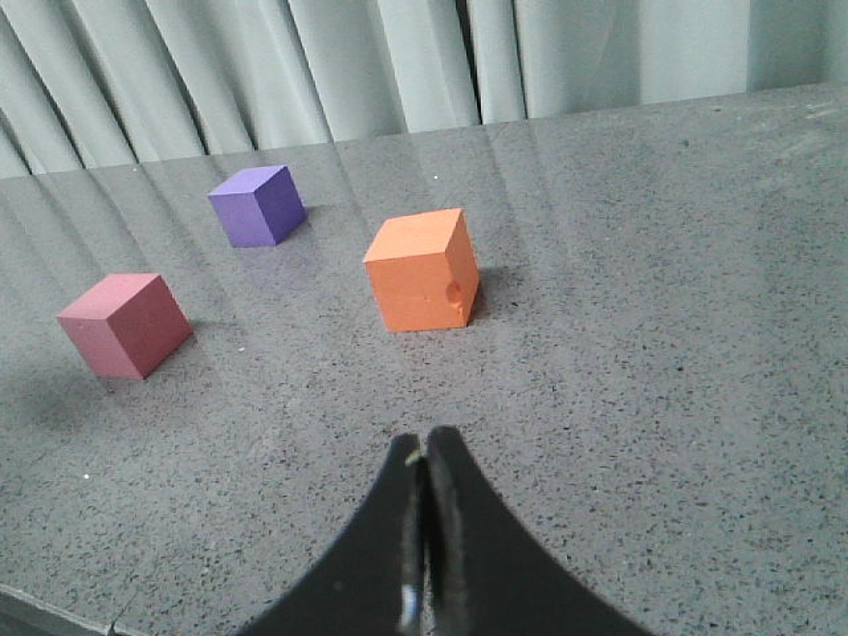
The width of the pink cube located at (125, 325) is 8.2 centimetres.
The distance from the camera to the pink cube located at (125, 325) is 48.0 centimetres.
